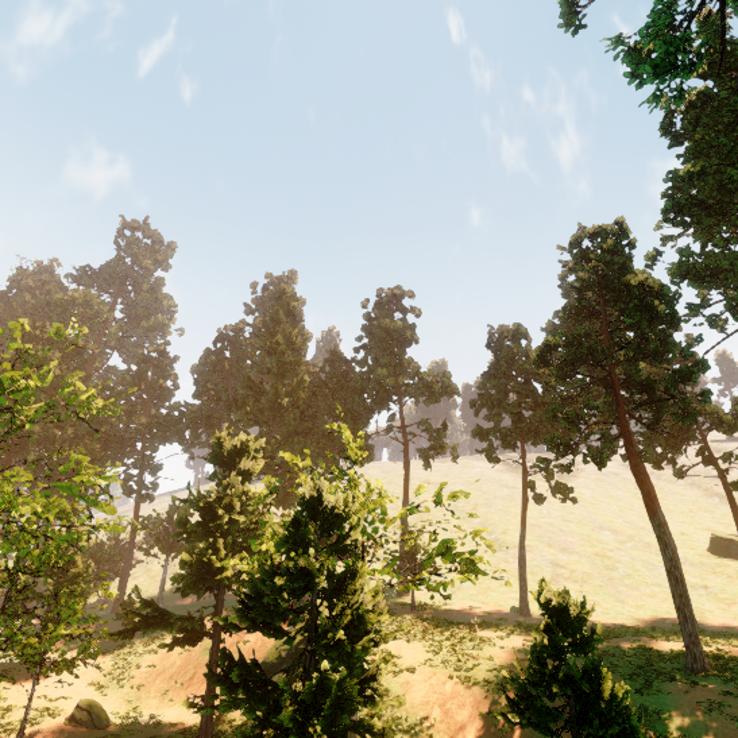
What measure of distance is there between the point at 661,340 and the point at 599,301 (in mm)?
4202

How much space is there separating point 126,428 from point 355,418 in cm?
2944

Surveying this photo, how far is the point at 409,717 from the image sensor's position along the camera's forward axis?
17.3 m

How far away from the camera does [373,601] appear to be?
10.4 metres

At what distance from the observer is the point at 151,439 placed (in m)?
47.0

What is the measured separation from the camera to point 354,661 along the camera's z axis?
9255 millimetres

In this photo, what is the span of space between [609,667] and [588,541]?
37.2m

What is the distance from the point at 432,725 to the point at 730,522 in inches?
2756

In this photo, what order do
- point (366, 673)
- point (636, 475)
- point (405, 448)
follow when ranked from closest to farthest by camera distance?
point (366, 673), point (636, 475), point (405, 448)

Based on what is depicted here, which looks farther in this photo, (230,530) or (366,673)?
(230,530)

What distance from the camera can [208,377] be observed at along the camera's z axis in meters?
50.6

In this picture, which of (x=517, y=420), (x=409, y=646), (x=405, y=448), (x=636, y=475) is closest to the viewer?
(x=636, y=475)

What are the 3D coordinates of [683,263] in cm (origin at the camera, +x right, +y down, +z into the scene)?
(1923, -642, 2601)

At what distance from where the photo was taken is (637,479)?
2072 cm

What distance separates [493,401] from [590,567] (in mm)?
21439

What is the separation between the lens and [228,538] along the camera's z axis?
2008cm

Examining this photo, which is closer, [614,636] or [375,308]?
[614,636]

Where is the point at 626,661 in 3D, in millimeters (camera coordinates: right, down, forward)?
(11136, 12646, 18387)

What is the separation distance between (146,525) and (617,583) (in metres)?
46.1

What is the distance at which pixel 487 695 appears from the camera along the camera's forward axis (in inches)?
685

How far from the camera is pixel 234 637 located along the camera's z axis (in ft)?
88.3

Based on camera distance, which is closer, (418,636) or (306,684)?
(306,684)

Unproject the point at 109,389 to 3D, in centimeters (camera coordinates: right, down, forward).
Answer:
(-2977, 235, 5032)
